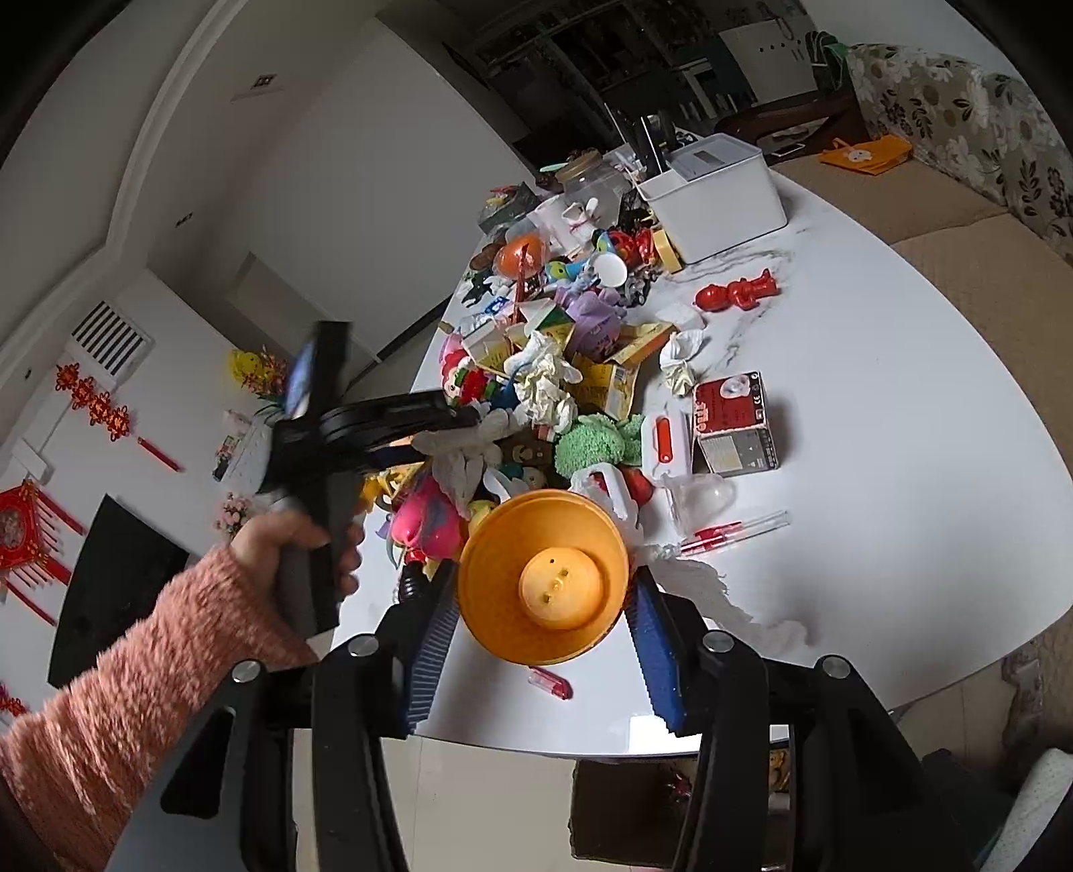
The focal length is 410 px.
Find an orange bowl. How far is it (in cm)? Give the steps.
Position in the image: (544, 577)
Edge pixels: (543, 489), (543, 665)
Span in the image = 665 - 489 = 176 px
Real span: about 5.1 cm
Depth = focal length * real span / span in the image = 410 * 5.1 / 176 = 11.9 cm
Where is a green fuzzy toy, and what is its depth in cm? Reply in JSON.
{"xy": [591, 443], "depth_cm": 32.9}
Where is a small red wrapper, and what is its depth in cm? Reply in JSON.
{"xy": [550, 683], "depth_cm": 27.9}
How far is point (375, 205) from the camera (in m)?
2.79
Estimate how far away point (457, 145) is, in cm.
243.4
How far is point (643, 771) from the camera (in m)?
0.66
